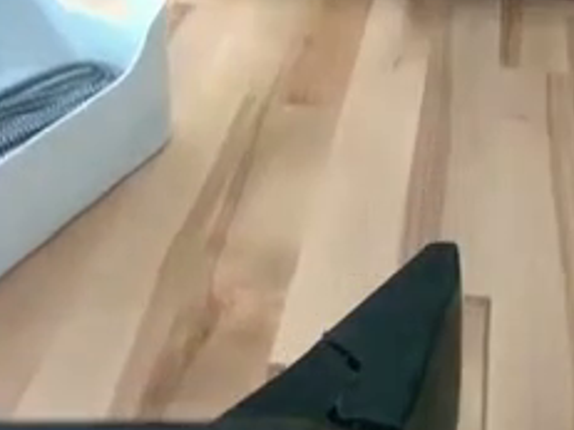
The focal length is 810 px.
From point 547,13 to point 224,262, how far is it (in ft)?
0.954

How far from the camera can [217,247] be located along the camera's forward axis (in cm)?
38.7

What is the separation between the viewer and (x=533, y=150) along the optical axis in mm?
418

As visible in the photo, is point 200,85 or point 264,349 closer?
point 264,349

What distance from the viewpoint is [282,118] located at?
45.3 cm

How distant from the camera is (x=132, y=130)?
1.351ft

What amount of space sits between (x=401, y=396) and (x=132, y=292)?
31.5 cm

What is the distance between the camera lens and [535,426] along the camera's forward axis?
303 mm

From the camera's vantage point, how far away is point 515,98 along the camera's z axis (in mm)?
452

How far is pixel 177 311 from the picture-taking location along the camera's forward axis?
1.185 ft

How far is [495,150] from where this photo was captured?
1.378 feet

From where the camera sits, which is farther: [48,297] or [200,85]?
[200,85]

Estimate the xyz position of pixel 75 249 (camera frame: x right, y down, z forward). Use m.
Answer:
(-0.093, 0.014, 0.394)

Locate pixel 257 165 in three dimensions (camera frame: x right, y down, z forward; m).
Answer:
(-0.014, -0.026, 0.426)

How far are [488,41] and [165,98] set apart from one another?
209mm

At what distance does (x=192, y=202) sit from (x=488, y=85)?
0.184 m

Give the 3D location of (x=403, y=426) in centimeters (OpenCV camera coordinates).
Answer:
(0.9, 1.6, 6.3)

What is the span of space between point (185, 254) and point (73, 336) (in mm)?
58

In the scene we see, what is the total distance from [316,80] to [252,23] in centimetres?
7.9

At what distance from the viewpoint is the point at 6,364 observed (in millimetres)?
351
